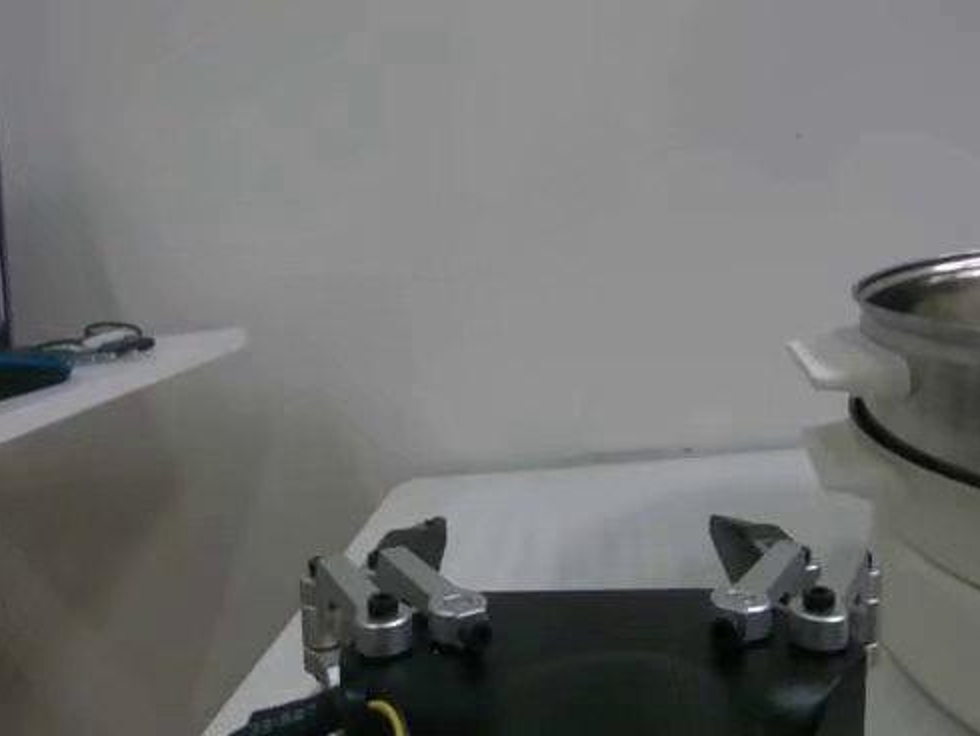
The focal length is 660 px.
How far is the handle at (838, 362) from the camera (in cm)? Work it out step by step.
Physical span: about 5.4 cm
Opposite edges: (797, 362), (905, 362)
Span in the image = 905 - 797 = 108 px
Depth = focal length * physical span / span in the image = 660 * 5.4 / 108 = 33.0 cm
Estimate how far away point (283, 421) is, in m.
0.800
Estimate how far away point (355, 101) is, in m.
0.695
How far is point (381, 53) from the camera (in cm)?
67.8
